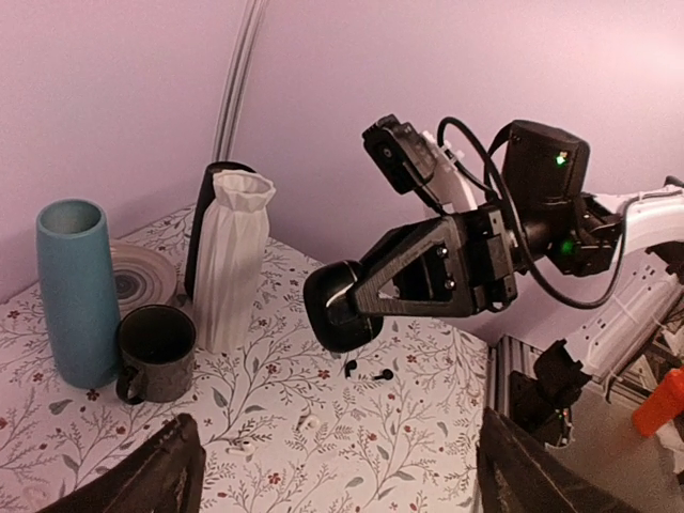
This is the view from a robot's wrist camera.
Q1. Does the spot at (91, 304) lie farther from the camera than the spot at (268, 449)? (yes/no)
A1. no

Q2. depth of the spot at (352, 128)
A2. 67.1 centimeters

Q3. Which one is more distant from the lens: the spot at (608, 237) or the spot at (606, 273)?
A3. the spot at (606, 273)

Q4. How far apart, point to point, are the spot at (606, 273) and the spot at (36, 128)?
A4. 98.0 centimeters

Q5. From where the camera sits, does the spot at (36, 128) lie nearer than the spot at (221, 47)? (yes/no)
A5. yes

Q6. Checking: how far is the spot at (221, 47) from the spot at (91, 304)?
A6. 55.7 centimeters

